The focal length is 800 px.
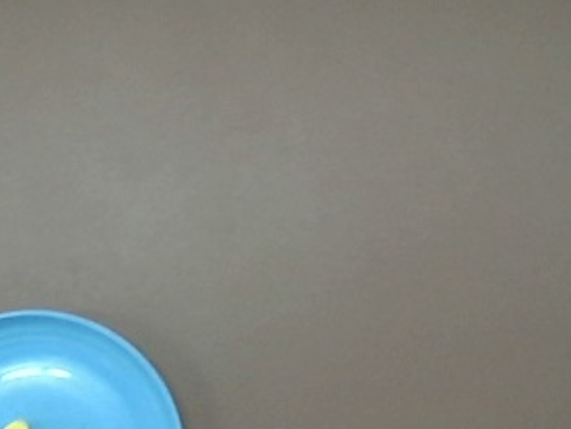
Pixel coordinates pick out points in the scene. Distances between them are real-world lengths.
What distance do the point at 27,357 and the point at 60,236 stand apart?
0.086 meters

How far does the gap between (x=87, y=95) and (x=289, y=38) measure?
0.149m

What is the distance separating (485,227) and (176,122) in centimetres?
23.3

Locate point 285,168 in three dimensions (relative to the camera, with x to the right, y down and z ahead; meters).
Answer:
(-0.001, -0.032, 0.572)

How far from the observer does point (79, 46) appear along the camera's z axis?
22.03 inches

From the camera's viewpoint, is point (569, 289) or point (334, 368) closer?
point (334, 368)

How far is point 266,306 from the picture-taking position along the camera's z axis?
1.824 ft

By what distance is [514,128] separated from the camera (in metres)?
0.604

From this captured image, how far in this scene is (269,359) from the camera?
0.551 meters

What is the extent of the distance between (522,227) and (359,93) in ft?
0.499

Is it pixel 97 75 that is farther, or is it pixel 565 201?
pixel 565 201

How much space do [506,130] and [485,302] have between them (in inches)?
4.94

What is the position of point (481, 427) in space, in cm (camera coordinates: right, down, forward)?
(13.8, 15.2, 56.9)

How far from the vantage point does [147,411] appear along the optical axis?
521mm

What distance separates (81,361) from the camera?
52.2cm

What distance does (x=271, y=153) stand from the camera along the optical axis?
1.876ft

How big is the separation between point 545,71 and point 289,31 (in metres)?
0.191

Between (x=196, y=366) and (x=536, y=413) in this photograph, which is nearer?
(x=196, y=366)

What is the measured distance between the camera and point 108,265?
0.542 metres

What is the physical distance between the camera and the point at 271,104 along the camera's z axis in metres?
0.577

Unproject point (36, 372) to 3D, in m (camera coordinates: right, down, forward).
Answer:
(-0.168, 0.106, 0.518)
